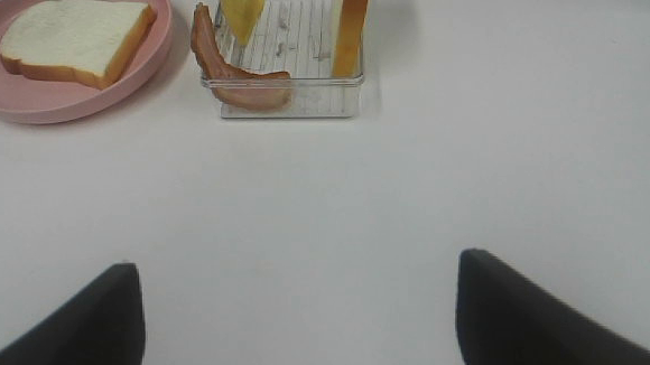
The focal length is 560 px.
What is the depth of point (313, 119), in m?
0.474
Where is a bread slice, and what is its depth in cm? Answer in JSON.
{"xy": [75, 40], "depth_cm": 51.6}
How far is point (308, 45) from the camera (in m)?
0.538
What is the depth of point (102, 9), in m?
0.546
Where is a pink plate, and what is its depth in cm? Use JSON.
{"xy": [16, 97], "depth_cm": 50.4}
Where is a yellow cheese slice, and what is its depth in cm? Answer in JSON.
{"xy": [242, 5], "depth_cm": 54.3}
